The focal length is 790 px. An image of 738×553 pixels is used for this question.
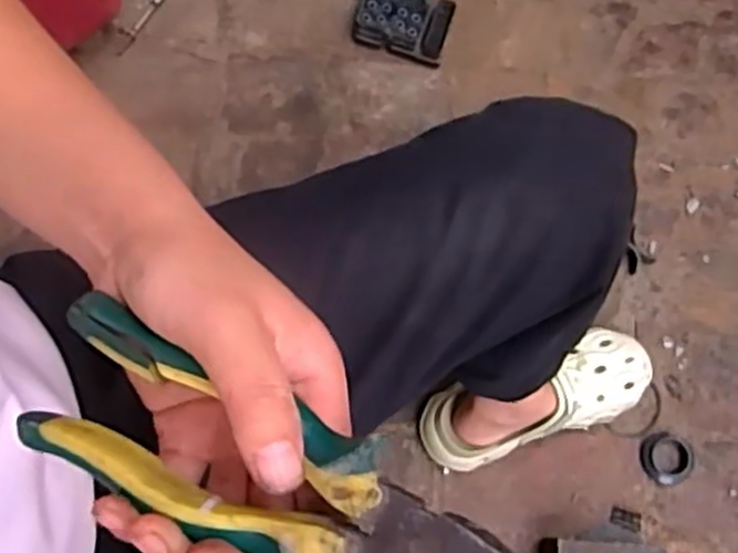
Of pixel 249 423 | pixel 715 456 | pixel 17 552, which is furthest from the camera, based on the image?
pixel 715 456

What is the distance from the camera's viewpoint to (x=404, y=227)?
461 millimetres

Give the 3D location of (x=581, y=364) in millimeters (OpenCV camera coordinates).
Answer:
(233, 97, 868)

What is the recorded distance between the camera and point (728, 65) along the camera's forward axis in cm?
104.3

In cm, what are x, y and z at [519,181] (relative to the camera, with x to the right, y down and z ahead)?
(8.5, -5.4, 44.9)

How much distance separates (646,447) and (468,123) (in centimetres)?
55.9

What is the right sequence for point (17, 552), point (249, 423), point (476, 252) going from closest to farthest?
point (249, 423)
point (17, 552)
point (476, 252)

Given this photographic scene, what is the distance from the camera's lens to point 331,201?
0.488 metres

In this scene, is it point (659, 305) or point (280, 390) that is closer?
point (280, 390)

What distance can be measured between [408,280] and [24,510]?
0.231 m

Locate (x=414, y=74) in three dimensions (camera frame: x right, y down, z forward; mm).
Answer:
(58, -260, 1025)

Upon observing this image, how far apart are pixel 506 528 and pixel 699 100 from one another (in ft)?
1.973

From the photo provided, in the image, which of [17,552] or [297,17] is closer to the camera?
[17,552]

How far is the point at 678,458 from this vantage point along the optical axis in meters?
0.886

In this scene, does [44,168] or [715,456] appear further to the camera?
[715,456]

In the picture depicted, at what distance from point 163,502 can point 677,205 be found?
87.8cm

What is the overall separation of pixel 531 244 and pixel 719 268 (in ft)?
2.017

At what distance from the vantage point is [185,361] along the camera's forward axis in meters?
0.264

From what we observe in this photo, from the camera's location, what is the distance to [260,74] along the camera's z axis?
1031 mm

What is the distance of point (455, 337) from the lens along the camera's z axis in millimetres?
466

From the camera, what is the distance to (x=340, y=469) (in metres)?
0.241

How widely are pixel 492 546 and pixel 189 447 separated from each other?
0.119m

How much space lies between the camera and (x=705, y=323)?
95.0cm
